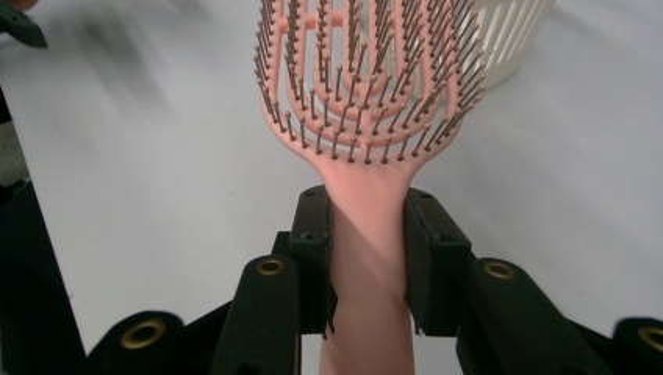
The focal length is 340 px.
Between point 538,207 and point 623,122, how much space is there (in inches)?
3.48

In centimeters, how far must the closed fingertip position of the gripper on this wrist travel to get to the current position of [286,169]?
14.5

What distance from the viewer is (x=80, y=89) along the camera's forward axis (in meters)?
0.322

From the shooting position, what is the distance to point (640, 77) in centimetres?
24.0

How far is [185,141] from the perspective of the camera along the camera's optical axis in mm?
276

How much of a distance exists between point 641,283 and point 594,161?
77mm

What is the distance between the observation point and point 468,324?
67 millimetres

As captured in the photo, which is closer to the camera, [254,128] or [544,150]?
[544,150]

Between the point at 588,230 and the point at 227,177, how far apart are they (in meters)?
0.239

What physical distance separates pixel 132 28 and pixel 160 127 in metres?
0.146

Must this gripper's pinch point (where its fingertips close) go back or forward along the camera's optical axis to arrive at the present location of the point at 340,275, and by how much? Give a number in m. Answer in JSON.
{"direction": "back", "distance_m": 0.030}

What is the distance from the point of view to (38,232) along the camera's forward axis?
0.278 meters

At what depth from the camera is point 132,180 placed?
267 millimetres

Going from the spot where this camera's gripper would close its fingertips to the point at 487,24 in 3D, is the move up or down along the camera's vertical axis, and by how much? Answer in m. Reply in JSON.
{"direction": "up", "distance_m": 0.096}

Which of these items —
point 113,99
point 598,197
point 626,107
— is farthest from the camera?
point 113,99

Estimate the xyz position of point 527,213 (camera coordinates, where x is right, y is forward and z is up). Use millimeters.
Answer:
(122, 210, -16)

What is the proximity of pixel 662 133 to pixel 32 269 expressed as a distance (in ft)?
1.521

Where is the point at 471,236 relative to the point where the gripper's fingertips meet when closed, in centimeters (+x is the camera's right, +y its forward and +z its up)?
(7.8, 9.7, -2.4)

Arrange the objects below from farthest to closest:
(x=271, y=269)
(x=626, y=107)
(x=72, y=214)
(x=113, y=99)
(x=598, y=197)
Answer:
1. (x=113, y=99)
2. (x=72, y=214)
3. (x=626, y=107)
4. (x=598, y=197)
5. (x=271, y=269)

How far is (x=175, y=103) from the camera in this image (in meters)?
0.296

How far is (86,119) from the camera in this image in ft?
0.998

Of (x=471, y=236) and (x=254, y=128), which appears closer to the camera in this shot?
(x=471, y=236)

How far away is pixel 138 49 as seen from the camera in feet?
1.104

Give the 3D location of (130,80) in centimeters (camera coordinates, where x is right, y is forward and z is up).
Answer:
(-18.9, 31.8, 10.1)

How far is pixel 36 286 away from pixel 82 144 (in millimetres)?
119

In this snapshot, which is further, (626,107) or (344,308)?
(626,107)

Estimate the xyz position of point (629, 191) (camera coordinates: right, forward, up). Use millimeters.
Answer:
(183, 207, -3)
